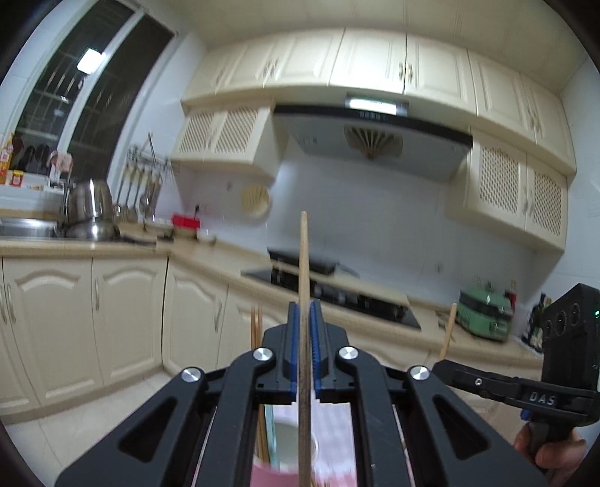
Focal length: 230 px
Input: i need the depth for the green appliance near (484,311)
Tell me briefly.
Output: The distance between the lens and the green appliance near (484,311) is 721 millimetres.
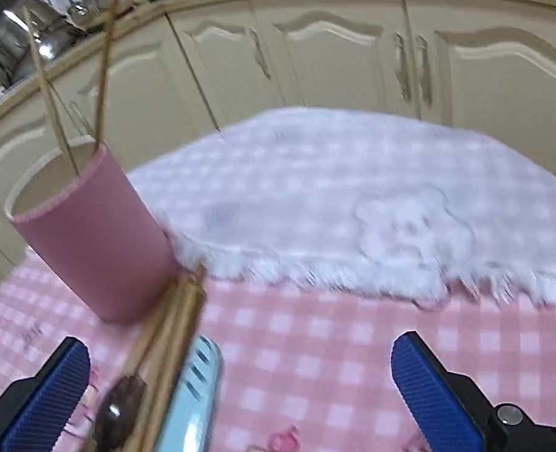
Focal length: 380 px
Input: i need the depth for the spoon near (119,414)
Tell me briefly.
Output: The distance between the lens and the spoon near (119,414) is 188 millimetres.
